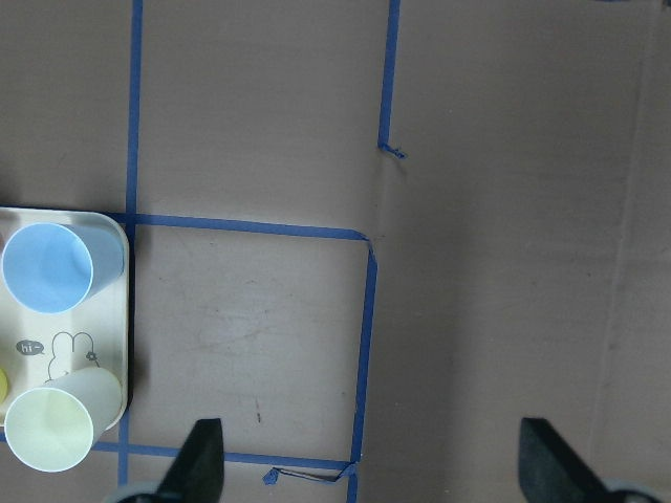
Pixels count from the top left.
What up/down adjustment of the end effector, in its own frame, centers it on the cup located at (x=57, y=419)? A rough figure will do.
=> Shift 0.14 meters down.
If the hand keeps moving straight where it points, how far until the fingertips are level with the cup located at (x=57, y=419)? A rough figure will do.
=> About 0.30 meters, forward only.
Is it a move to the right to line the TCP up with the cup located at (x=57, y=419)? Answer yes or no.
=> No.
